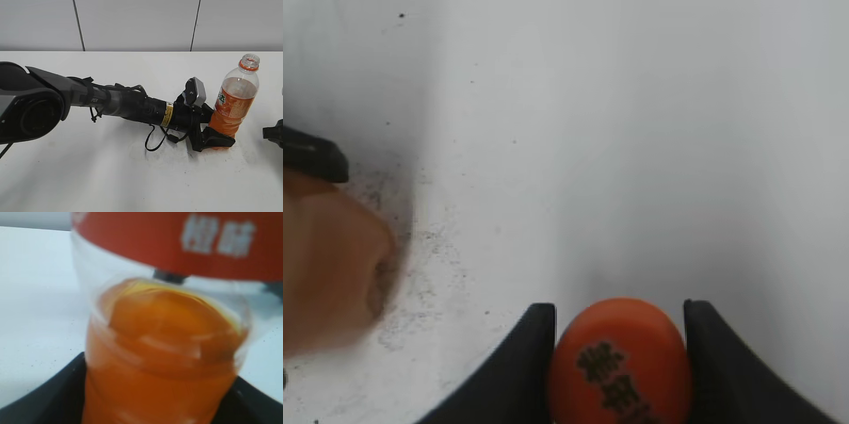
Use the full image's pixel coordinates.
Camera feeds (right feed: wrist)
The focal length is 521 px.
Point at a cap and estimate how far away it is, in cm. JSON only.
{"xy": [621, 377], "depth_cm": 9.8}
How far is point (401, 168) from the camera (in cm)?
18.8
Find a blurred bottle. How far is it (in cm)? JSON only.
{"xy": [326, 268], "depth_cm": 14.4}
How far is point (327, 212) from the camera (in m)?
0.149
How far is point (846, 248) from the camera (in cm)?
17.6
